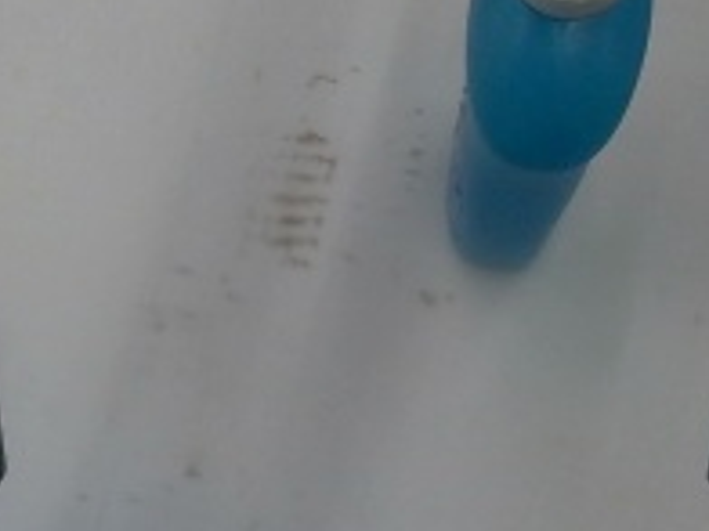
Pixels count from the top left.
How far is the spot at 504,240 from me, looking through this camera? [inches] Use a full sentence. In this image, the depth of the spot at 504,240 is roughly 13.9in.
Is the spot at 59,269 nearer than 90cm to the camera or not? yes
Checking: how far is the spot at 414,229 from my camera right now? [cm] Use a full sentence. The spot at 414,229 sits 39.8cm from the camera.
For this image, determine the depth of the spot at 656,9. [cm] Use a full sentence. Looking through the camera, the spot at 656,9 is about 41.5cm away.
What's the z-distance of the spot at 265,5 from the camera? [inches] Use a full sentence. The spot at 265,5 is at a depth of 17.1in.
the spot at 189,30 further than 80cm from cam no
